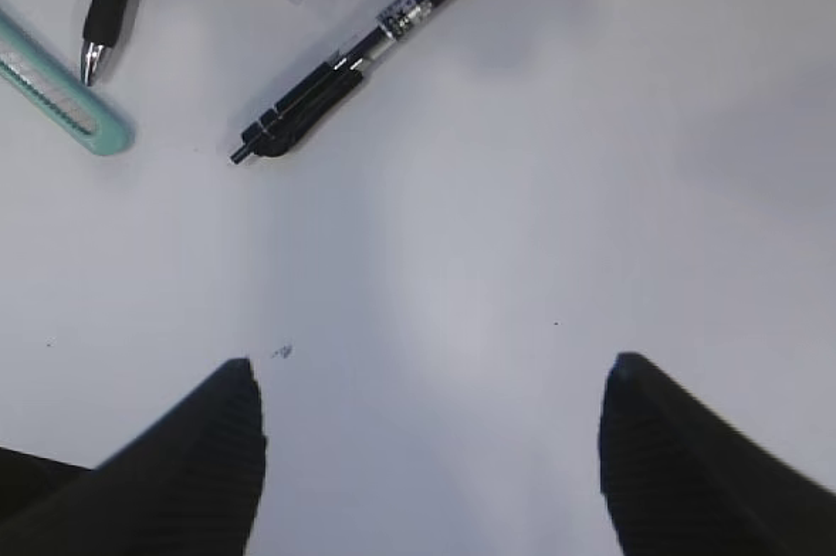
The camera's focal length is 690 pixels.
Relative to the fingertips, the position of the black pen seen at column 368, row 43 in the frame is higher.
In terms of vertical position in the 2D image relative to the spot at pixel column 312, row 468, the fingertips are further up.
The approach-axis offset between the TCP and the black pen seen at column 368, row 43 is 159 millimeters.
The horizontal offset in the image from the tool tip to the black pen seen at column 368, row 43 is 19 millimeters to the left.
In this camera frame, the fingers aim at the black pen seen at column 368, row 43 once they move up.
